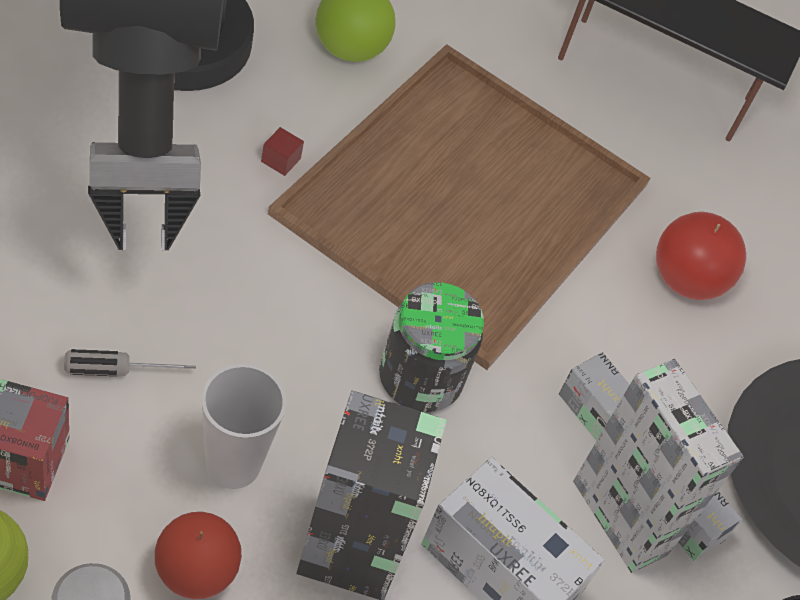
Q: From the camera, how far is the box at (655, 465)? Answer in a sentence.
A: The box at (655, 465) appears at a camera distance of 1.14 metres.
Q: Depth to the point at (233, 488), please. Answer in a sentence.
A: The distance from the camera to the point at (233, 488) is 1.21 metres.
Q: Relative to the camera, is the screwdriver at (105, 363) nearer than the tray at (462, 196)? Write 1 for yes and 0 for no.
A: 1
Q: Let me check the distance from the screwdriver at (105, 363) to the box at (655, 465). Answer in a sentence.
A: The straight-line distance between the screwdriver at (105, 363) and the box at (655, 465) is 0.46 metres.
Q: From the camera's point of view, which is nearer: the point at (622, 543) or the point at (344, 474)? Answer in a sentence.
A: For the point at (622, 543) versus the point at (344, 474), closer to the camera is the point at (344, 474).
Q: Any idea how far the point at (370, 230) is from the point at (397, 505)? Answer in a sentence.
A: Between the point at (370, 230) and the point at (397, 505), the distance is 0.40 metres.
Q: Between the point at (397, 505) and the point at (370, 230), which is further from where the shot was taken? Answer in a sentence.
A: Comparing how far the point at (370, 230) and the point at (397, 505) are from the camera, the farther is the point at (370, 230).
